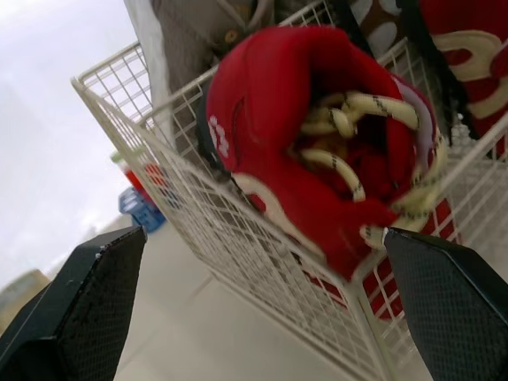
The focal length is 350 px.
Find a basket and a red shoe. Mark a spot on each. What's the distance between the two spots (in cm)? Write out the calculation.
Basket: at (381, 348), depth ≈ 15.5 cm
Red shoe: at (267, 81), depth ≈ 11.9 cm
Gap across the image ≈ 12.0 cm
Depth gap = 15.5 − 11.9 = 3.6 cm
Total distance = √(gap across the image² + depth gap²) = √(12.0² + 3.6²) = 12.5 cm
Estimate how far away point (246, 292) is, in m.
0.314
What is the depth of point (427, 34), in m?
0.203
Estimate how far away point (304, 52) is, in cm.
11.7
